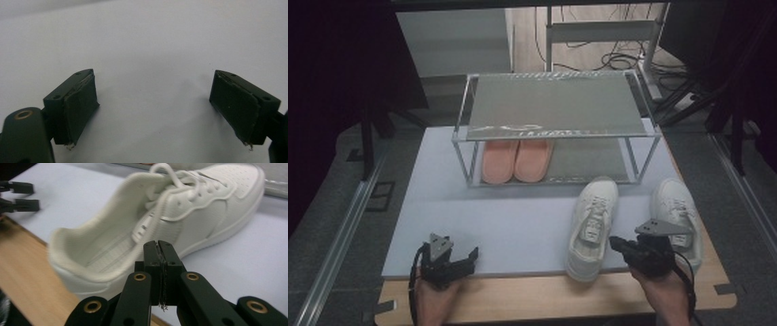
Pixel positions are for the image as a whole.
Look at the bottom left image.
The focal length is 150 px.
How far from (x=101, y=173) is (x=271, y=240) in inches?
13.98

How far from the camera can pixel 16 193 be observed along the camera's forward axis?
335 millimetres

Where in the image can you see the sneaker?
(159, 218)

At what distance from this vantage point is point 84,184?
0.341 m

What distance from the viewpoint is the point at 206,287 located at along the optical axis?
6.4 centimetres

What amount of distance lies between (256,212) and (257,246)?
6.0 centimetres

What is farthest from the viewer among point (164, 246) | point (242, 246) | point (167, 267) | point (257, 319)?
point (242, 246)

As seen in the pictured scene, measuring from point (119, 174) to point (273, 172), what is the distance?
11.56 inches

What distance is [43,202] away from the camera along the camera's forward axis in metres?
0.327

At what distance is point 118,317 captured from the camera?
50mm

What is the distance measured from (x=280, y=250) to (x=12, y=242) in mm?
442

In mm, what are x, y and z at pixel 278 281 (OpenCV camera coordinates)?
(148, 40, 160)

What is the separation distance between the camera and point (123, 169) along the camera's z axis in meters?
0.345

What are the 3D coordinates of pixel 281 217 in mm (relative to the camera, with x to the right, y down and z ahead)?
(191, -39, 203)

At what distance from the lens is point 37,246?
0.889 feet

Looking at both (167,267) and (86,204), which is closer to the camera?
(167,267)

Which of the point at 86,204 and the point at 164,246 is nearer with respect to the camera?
the point at 164,246

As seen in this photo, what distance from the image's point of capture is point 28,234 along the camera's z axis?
0.965 feet
